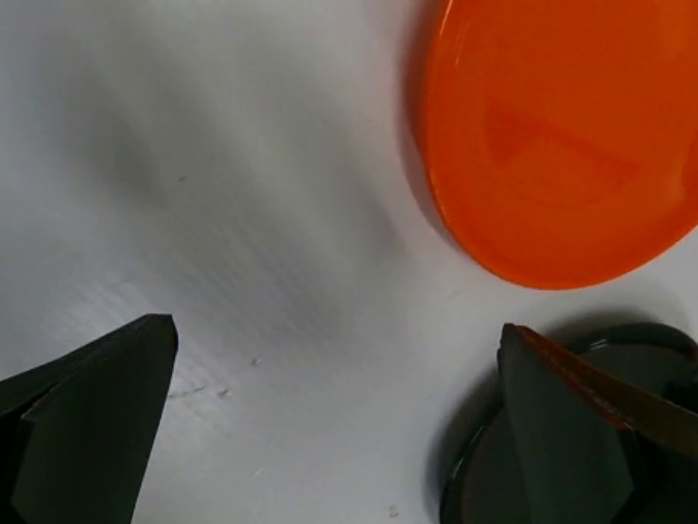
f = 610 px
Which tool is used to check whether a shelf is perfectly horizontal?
A spirit level
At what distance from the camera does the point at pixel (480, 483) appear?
About 0.272 m from the camera.
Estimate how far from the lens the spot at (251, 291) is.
The camera is 0.196 m from the spot at (251, 291).
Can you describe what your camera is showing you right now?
I see a pale grey-white surface with a glossy orange plate at the upper right, a dark round-edged dish at the lower right, and the two dark fingers of my gripper at the bottom.
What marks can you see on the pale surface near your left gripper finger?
There are a few small dark specks and faint scratches on it.
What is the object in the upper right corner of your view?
It looks like a shiny orange plate, partly out of view.
